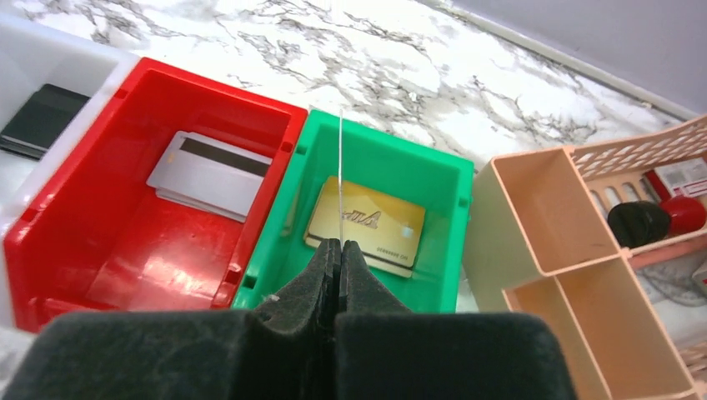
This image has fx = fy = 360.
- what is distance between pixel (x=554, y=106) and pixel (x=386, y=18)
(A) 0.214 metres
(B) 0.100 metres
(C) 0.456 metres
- A
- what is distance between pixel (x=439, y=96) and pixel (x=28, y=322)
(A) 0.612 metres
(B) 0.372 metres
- B
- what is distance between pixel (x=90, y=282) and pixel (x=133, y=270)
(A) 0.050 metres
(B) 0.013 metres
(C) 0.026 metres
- C
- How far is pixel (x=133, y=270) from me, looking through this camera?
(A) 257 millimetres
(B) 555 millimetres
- A
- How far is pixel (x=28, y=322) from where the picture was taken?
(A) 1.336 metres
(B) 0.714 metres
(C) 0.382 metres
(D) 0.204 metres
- D
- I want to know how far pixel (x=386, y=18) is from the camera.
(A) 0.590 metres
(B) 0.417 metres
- B
